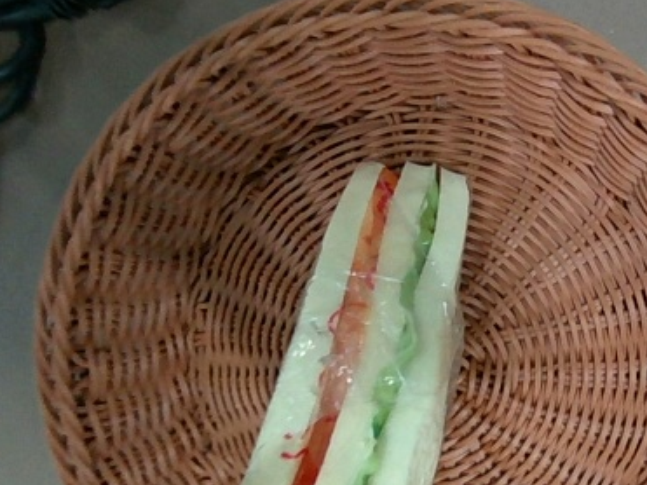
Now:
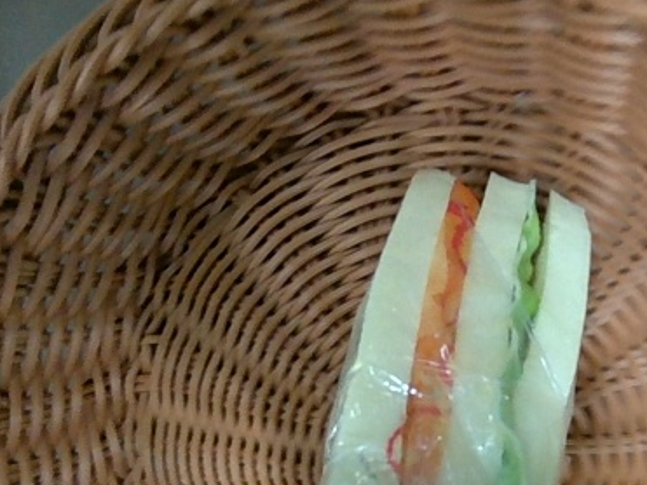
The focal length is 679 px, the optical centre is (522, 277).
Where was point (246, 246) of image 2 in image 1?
[263, 229]
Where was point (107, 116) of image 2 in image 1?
[161, 146]
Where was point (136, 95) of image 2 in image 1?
[179, 130]
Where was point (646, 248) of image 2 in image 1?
[539, 192]
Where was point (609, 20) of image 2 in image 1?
[480, 41]
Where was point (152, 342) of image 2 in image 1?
[203, 308]
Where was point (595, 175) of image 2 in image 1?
[498, 146]
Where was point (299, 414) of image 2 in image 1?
hidden
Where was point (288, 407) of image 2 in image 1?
hidden
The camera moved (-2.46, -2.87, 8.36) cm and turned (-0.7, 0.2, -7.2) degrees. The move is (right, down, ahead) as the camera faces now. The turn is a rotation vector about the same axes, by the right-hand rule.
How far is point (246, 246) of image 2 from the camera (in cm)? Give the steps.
Same point in image 1: (263, 229)
Lens distortion: small
With the camera's turn undone = (263, 229) rotated by (0.7, -0.2, 7.2) degrees = (269, 188)
Disparity in y = 188 - 246 = -58 px
Pixels from centre = 188 - 277 = -89 px
Depth = (focal length · move down - pixels from centre · move ahead) / disparity = (679 · (-2.87) - (-89) · 8.36) / (-58) = (-1948.73 - (-744.04)) / (-58) = -1204.69 / (-58) = 20.8 cm
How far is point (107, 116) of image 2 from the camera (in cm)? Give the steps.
Same point in image 1: (161, 146)
Lens distortion: small
With the camera's turn undone = (161, 146) rotated by (0.7, -0.2, 7.2) degrees = (177, 93)
Disparity in x = 177 - 107 = 70 px
Pixels from centre = 177 - 522 = -345 px
Depth = (focal length · move right - pixels from centre · move ahead) / disparity = (679 · (-2.46) - (-345) · 8.36) / 70 = (-1670.34 - (-2884.2)) / 70 = 1213.86 / 70 = 17.3 cm
